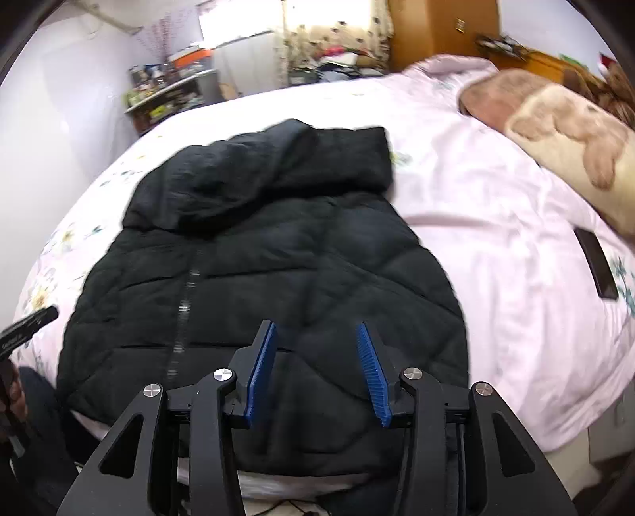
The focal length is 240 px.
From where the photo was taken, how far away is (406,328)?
0.507 feet

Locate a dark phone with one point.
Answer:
[597, 263]

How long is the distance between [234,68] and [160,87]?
641 millimetres

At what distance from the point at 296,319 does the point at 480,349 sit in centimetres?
16.8

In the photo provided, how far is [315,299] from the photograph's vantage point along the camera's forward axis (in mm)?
196

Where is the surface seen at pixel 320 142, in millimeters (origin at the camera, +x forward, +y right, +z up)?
(338, 8, 189)

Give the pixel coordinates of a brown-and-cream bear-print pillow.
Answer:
(563, 131)

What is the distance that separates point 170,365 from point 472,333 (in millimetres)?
269

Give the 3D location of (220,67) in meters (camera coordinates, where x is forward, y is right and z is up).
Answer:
(1.413, -0.796, 1.666)

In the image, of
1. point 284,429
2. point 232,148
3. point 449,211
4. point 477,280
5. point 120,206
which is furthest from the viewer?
point 120,206

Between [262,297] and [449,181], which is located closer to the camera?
[262,297]

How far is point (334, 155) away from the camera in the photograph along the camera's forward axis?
0.32 m

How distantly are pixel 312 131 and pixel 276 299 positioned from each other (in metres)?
0.28

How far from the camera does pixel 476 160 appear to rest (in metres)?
0.37

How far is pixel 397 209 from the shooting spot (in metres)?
0.30

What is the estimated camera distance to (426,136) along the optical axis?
0.45 meters

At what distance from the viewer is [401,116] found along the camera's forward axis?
545 millimetres

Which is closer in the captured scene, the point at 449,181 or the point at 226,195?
the point at 226,195

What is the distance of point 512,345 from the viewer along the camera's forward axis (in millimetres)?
170
